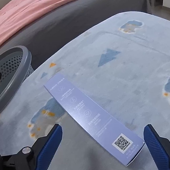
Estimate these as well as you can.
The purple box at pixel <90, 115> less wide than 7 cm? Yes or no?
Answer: yes
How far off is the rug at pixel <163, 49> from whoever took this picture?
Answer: 23.5 cm
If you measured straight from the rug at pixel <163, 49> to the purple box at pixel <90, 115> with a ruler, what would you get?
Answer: 21.5 cm
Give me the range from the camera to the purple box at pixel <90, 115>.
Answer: 13.0 cm
